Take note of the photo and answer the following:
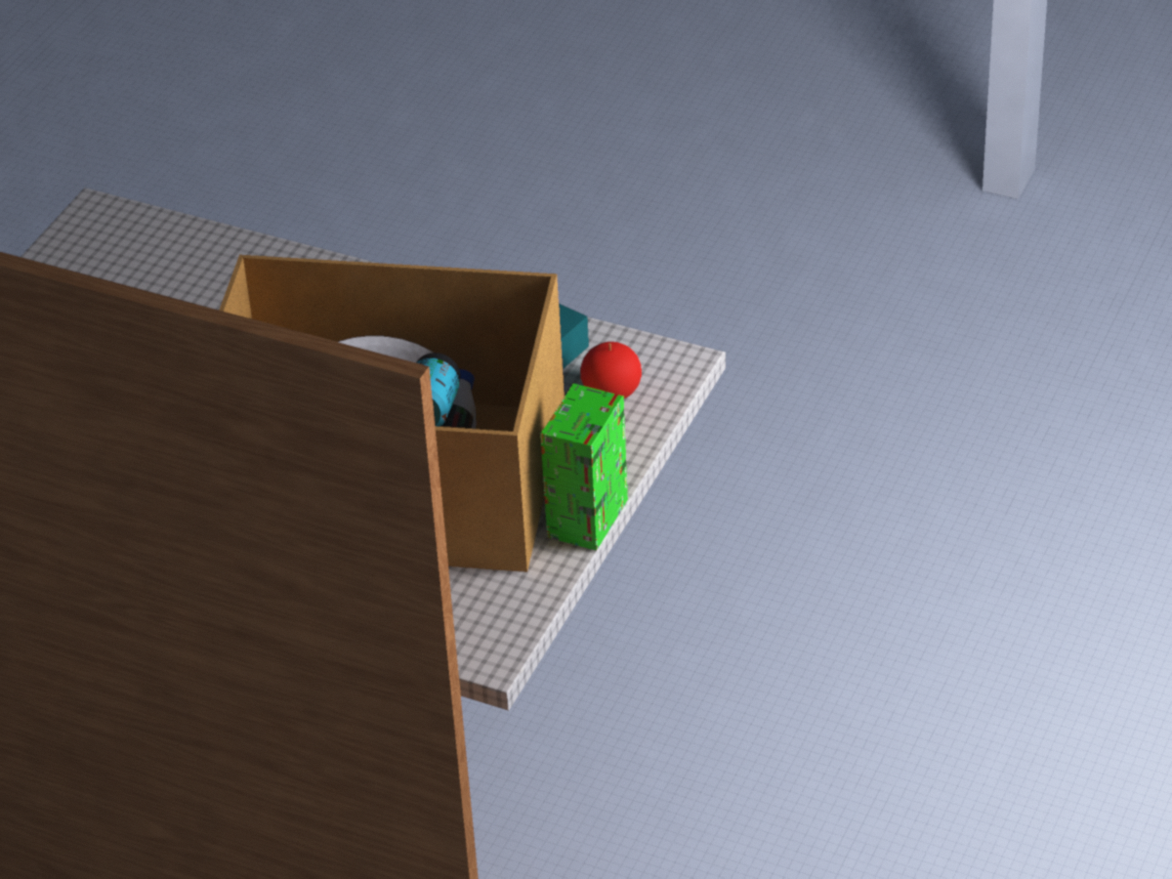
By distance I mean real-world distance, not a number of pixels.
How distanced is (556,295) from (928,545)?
3.666ft

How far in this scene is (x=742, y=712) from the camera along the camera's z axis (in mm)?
4423

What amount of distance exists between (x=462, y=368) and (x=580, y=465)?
1.047 feet

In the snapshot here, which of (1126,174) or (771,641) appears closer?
(771,641)

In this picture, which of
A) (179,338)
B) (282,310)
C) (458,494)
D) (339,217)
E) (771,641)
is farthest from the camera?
(339,217)

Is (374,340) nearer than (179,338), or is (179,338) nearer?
(179,338)

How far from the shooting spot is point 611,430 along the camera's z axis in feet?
11.96

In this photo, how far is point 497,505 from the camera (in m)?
3.61

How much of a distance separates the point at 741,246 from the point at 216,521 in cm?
207.3

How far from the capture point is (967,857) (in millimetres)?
4204

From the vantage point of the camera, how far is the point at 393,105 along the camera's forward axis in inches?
219.80

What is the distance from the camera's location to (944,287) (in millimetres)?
5129

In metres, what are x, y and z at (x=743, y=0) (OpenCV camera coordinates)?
(0.299, -0.831, 5.795)

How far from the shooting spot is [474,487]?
11.808 feet

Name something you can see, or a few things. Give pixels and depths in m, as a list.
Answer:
- box (584, 466): 3.615 m

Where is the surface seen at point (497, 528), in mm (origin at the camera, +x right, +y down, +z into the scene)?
(-105, 106, 3638)

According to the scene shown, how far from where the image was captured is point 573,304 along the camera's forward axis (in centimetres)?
513.5

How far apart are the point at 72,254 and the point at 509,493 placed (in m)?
0.90
